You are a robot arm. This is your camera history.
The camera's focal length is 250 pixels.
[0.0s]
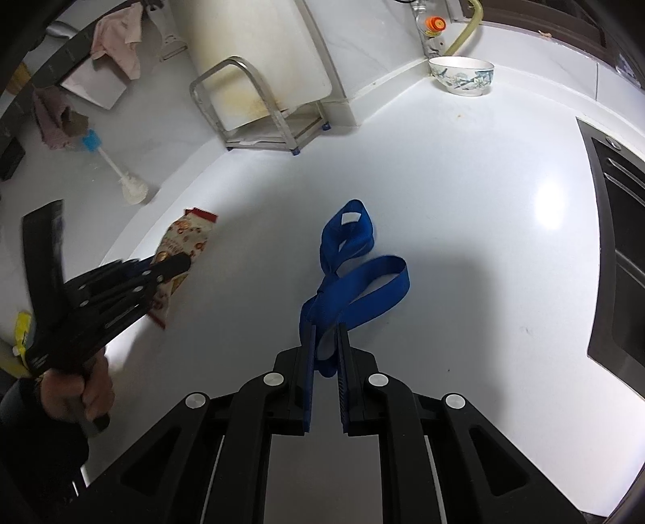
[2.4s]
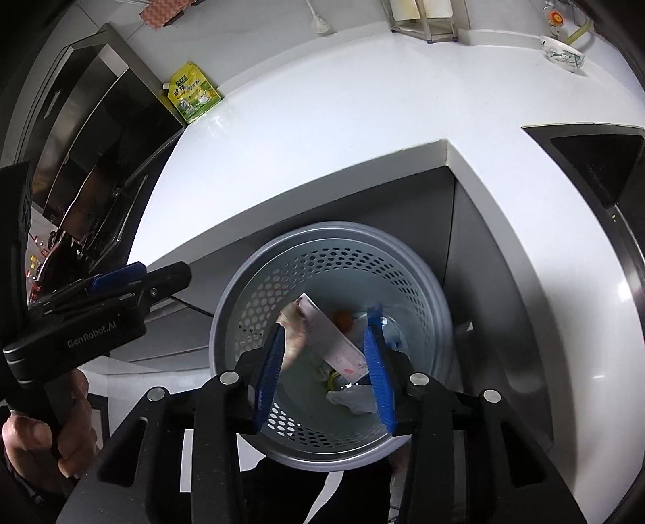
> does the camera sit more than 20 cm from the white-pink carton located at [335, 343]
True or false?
true
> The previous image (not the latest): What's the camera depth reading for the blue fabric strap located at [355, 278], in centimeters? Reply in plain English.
The depth is 16.8 cm.
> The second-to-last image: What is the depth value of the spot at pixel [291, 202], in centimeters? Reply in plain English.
Close to 25.9 cm.
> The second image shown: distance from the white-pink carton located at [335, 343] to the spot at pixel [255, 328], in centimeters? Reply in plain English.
13.8 cm or so.
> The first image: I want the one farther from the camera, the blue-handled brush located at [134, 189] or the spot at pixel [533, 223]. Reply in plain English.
The blue-handled brush located at [134, 189] is the more distant one.
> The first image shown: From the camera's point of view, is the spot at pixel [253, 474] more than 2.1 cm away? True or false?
true
